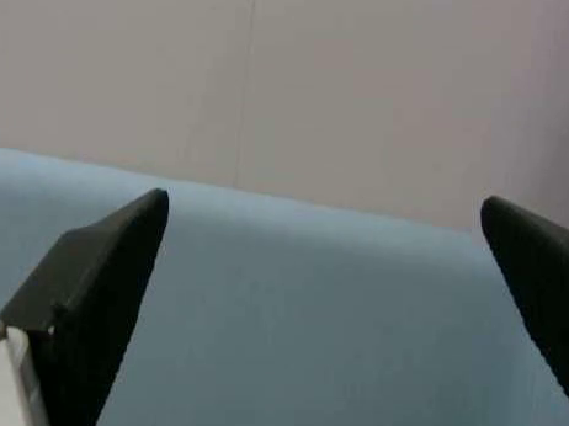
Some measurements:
farther from camera: point <238, 244> or point <559, 204>? point <559, 204>
What's the depth of point <414, 156> in this frame? Give it in cm. Number only. 77.2
distance camera point <15, 225>
Give it in cm. Number only. 61.9
Estimate the camera's range to point <176, 388>. Give it in cm. Number only. 67.7
How far is point <360, 118> from me, looking through this camera? Give it in cm. Number only. 75.2
Point <202, 315> — depth? Give it in cm. Number only. 68.0
